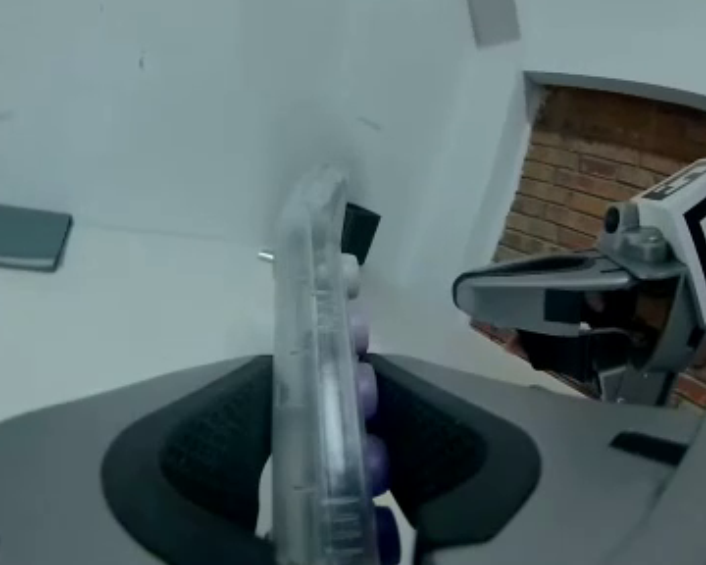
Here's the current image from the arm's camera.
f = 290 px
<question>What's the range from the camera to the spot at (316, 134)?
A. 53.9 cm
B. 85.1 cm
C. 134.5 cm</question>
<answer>A</answer>
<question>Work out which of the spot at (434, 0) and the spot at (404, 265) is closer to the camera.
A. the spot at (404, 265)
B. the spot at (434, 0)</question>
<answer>B</answer>
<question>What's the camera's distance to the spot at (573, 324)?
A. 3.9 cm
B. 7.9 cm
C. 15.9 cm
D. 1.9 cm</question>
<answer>C</answer>
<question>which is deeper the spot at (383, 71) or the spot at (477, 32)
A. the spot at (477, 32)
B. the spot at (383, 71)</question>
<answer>A</answer>
